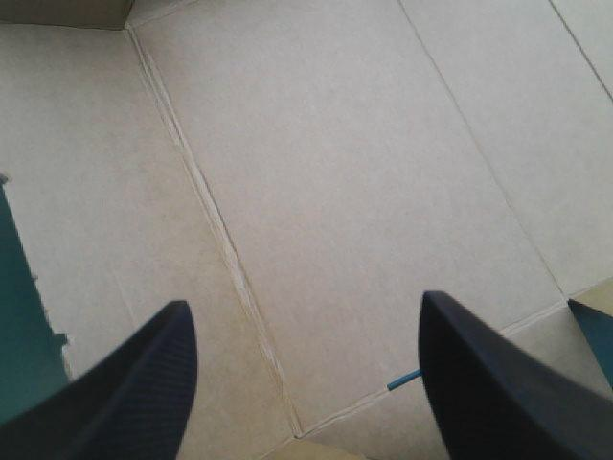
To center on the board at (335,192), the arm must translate right.
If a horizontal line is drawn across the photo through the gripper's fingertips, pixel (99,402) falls below it.
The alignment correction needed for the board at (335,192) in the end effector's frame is 1 inch to the right and 1 inch down.
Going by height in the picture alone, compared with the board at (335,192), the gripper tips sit lower.
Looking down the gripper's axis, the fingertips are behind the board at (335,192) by 7 inches.
